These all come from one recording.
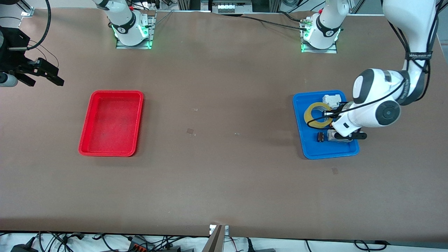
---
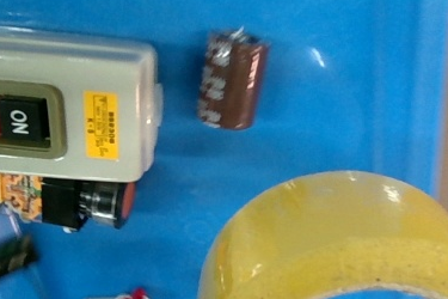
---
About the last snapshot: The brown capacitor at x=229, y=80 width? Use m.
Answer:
~0.028 metres.
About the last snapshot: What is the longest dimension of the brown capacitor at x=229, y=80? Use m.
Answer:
~0.048 metres.
